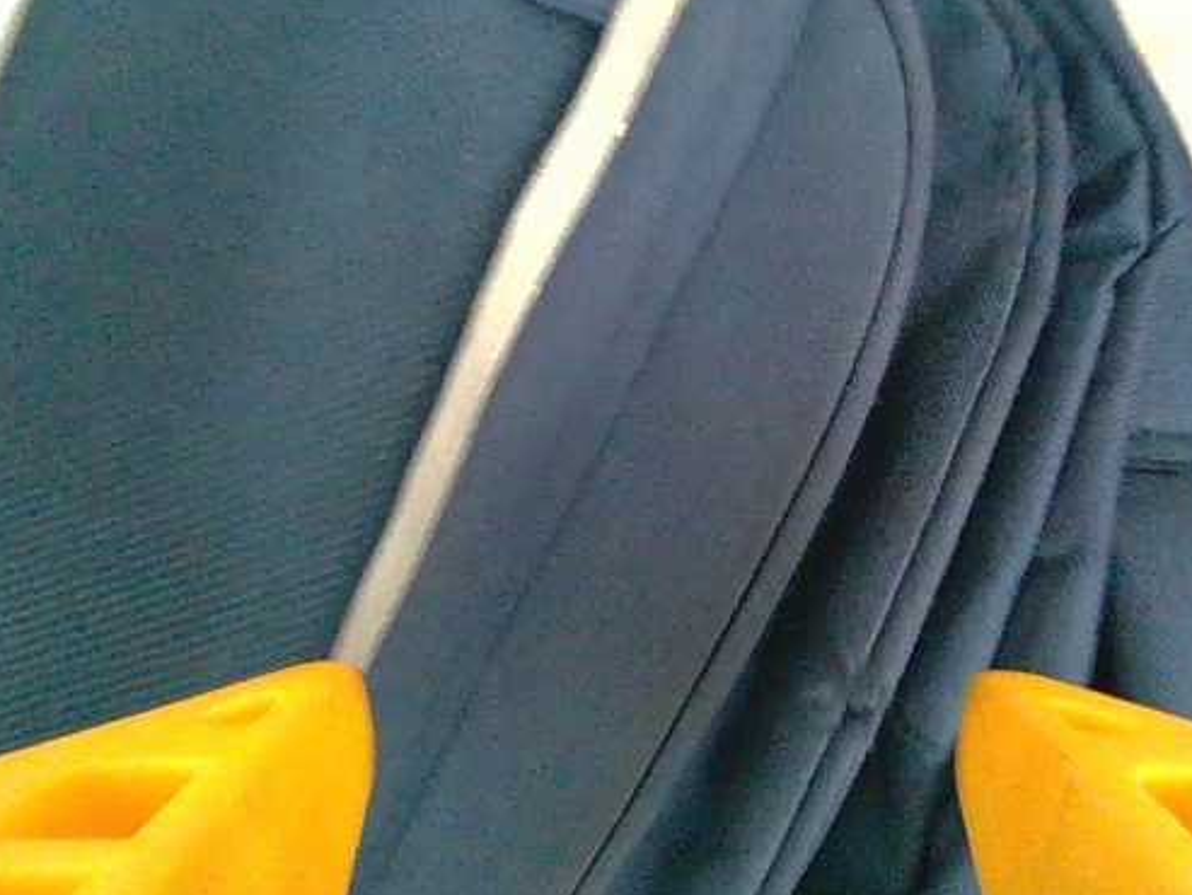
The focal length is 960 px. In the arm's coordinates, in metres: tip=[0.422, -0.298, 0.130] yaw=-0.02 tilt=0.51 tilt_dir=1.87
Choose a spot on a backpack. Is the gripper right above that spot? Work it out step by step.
Backpack: pixel (593, 260)
Where the gripper would land: (720, 611)
Error right in the image: about -0.018 m
Error up in the image: about 0.052 m
Image right, in the arm's axes = (cos(yaw), sin(yaw)) = (cos(-0.02), sin(-0.02)) = (1.000, -0.020)
Image up, in the arm's axes = (-sin(yaw), cos(yaw)) = (0.020, 1.000)
Move = error right * image right + error up * image up = -0.018 * (1.000, -0.020) + 0.052 * (0.020, 1.000) = (-0.017, 0.052) m
New position = tip + move = (0.422, -0.298) + (-0.017, 0.052) = (0.405, -0.246) m
Length of the move = sqrt((-0.017)^2 + 0.052^2) = 0.055 m
Lined up (within 0.02 m)? 0.055 >= 0.02, so no
